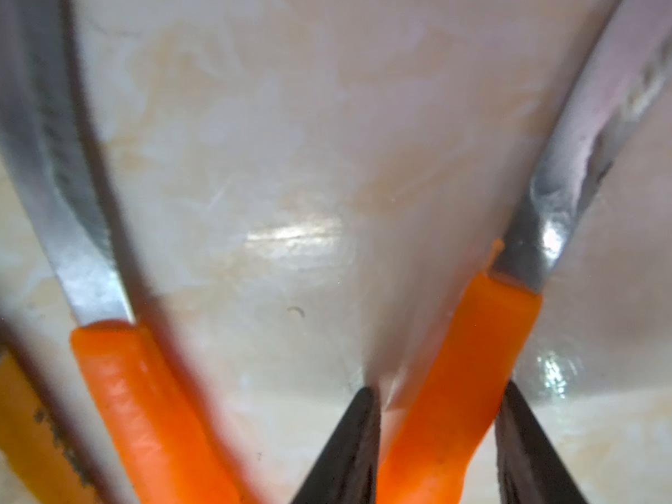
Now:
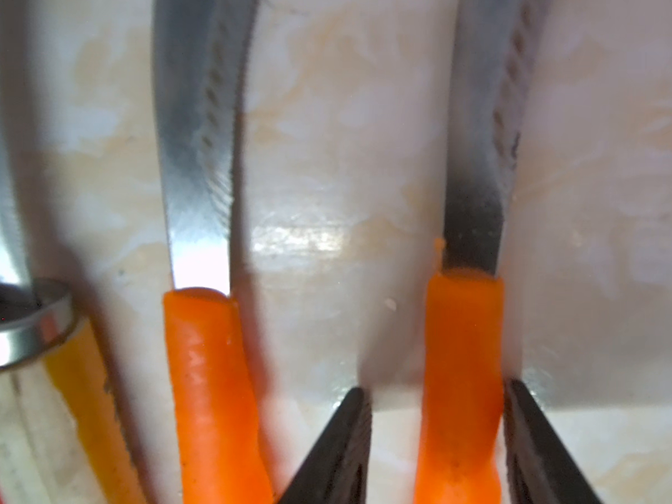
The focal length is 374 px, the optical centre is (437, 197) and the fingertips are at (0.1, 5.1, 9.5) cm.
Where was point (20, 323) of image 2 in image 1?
out of view
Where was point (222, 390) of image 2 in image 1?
[152, 413]
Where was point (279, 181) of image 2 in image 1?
[157, 206]
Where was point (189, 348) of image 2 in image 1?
[104, 380]
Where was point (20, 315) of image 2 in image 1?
out of view
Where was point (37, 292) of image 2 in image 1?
out of view
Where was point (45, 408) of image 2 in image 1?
out of view
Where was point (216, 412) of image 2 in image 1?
[153, 434]
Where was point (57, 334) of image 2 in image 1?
out of view
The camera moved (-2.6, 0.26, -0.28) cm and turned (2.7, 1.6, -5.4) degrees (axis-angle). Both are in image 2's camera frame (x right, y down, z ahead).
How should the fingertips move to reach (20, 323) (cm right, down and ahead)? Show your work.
In image 1: out of view, so can't triangulate
Depth ~ 7.5 cm
Right of the camera = (x - centre x) * depth / focal length = (20 - 437) * 7.5 / 374 = -8.4 cm
Down from the camera = (y - centre y) * depth / focal length = (323 - 197) * 7.5 / 374 = 2.5 cm
Offset = (right, down, depth) - fingertips = (-8.4, 2.5, 7.5) - (0.1, 5.1, 9.5) = (-8.5, -2.6, -2.0) cm
Between the fingers? no
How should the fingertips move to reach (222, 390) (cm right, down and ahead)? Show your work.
In image 1: (152, 413)
Lens distortion: small
With the camera's turn undone = (152, 413) rotated by (-2.7, -1.6, 5.4) degrees = (106, 412)
Disparity in x = 106 - 222 = -116 px
Pixels from centre = 106 - 437 = -331 px
Depth = (focal length * move right - pixels from centre * move ahead) / disparity = (374 * (-2.6) - (-331) * (-0.28)) / (-116) = (-972.4 - 92.68) / (-116) = -1065.08 / (-116) = 9.2 cm
Right of the camera ~ -5.3 cm
Down from the camera ~ 4.4 cm
Offset = (right, down, depth) - fingertips = (-5.3, 4.4, 9.2) - (0.1, 5.1, 9.5) = (-5.4, -0.7, -0.3) cm
Between the fingers? no
